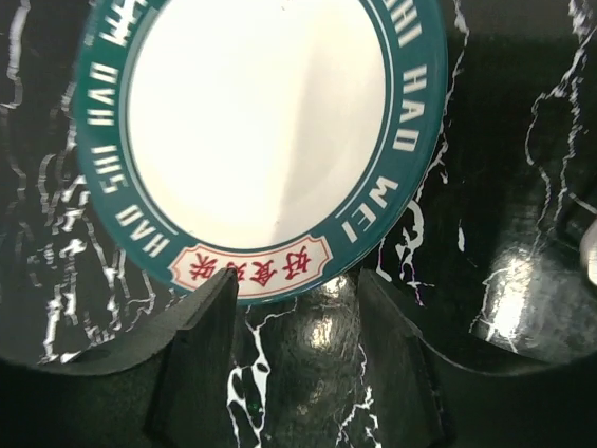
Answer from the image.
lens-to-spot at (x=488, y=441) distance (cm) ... 5.5
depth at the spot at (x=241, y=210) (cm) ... 21.5
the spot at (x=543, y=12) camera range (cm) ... 16.6
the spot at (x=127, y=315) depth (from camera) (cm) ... 25.6
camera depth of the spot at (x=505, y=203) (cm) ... 17.3
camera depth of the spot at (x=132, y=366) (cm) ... 6.7
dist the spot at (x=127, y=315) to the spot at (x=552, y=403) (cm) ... 25.5
